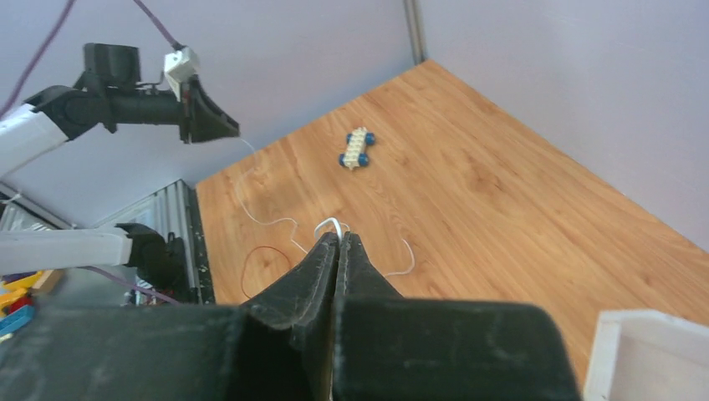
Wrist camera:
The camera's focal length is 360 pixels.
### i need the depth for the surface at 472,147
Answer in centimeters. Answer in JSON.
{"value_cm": 73.1}

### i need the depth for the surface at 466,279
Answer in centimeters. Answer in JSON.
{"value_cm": 56.9}

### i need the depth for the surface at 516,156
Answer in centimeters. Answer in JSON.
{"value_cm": 68.6}

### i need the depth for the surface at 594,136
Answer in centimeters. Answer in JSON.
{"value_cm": 57.3}

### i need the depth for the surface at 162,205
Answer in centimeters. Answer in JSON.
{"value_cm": 90.8}

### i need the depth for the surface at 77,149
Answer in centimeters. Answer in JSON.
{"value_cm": 80.3}

